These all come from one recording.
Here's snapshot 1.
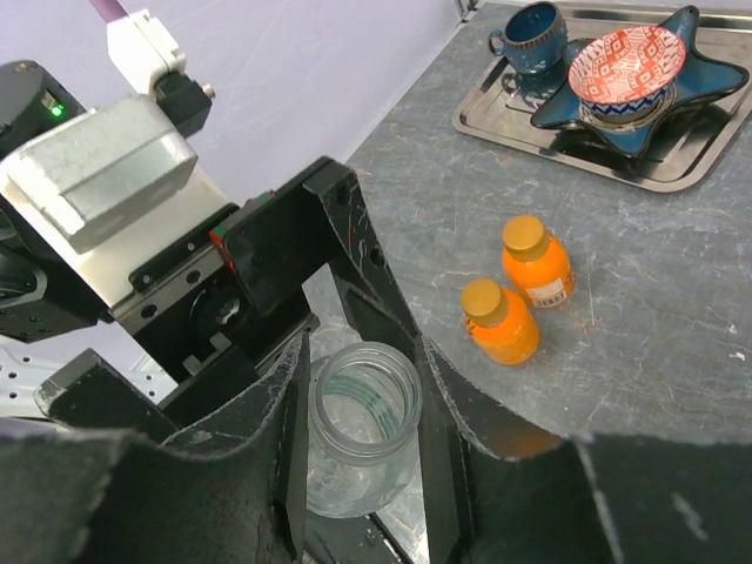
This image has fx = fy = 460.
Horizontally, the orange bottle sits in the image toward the right.
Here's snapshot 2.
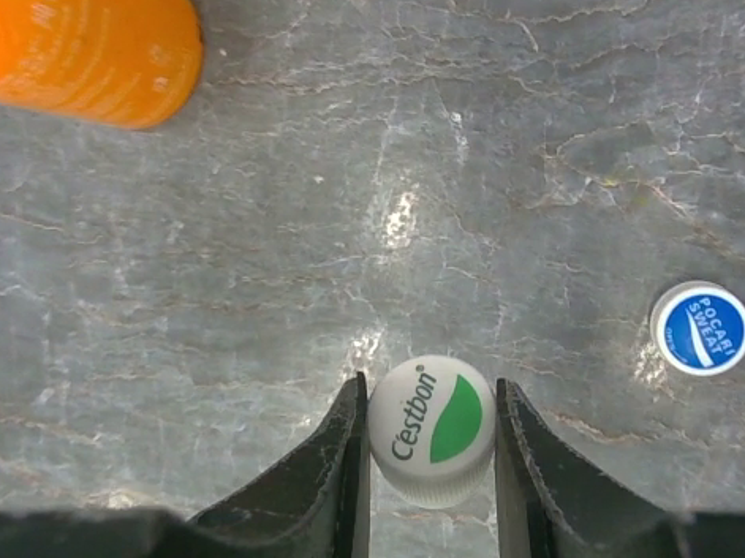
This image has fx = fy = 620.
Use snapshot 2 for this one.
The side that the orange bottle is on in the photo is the left.
